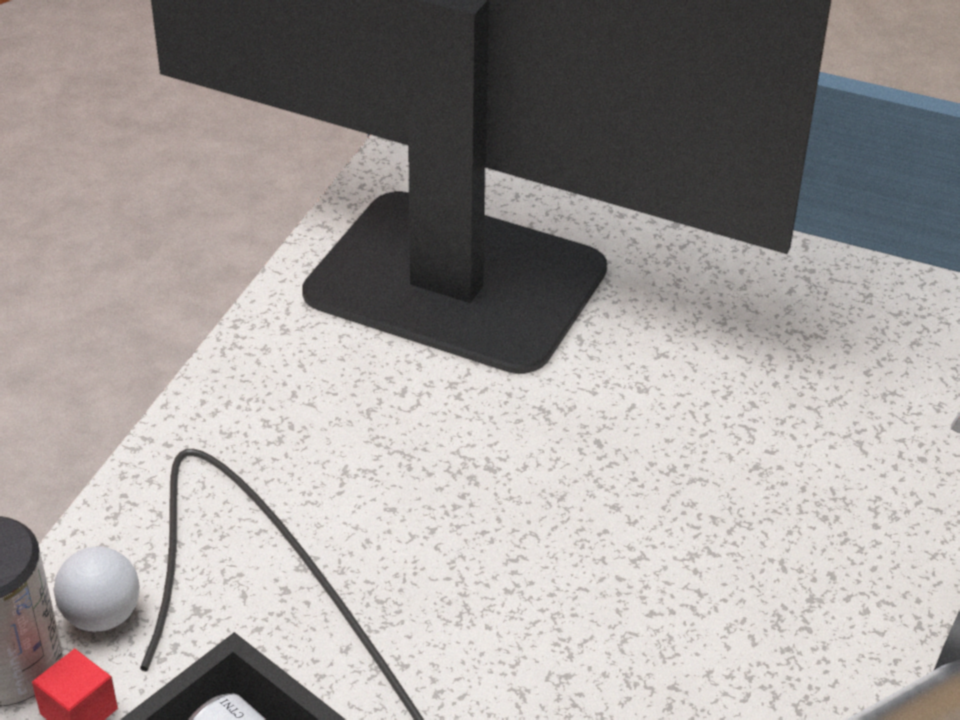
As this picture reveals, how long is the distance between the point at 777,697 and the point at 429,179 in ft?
1.59

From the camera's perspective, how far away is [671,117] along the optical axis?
4.236 ft

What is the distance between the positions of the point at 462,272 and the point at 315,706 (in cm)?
46.7

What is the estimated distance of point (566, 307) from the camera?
1456 mm

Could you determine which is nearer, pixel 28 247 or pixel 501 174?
pixel 501 174

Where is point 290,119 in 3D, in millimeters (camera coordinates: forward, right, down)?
(3191, -338, -429)

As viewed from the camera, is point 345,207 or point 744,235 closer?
point 744,235

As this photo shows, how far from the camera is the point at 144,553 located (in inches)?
49.77

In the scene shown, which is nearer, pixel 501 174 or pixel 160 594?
pixel 160 594

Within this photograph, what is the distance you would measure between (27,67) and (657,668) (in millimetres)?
2434

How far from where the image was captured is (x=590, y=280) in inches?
58.36

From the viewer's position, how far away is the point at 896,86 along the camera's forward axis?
10.821ft

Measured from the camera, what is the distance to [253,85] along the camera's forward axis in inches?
57.13

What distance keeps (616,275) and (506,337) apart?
132 mm

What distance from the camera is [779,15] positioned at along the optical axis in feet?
3.94

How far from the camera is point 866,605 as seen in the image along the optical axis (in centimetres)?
123.8

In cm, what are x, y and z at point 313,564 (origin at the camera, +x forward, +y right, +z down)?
(125.1, -11.7, 14.3)

